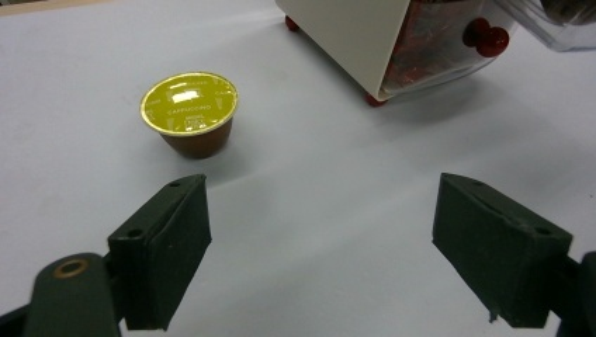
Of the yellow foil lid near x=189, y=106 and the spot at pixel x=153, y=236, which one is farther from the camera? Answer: the yellow foil lid near x=189, y=106
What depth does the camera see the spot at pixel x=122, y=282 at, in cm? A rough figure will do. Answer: 6 cm
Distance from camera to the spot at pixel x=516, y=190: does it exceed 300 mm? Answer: nope
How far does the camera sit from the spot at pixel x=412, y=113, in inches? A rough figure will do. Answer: 9 in
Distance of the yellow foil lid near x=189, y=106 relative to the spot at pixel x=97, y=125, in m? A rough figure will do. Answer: 0.08 m
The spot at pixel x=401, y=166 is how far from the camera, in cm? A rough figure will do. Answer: 20 cm
